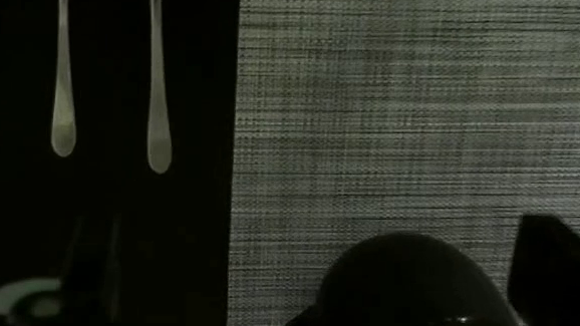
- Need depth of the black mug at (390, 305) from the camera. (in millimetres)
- ~387 millimetres.
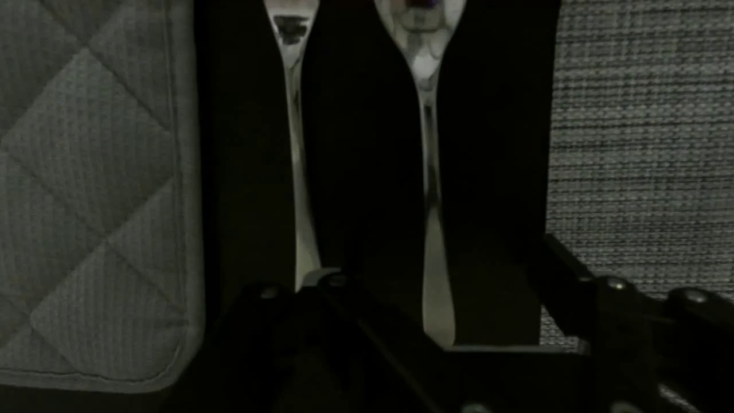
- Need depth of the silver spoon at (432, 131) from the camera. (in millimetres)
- ~158 millimetres.
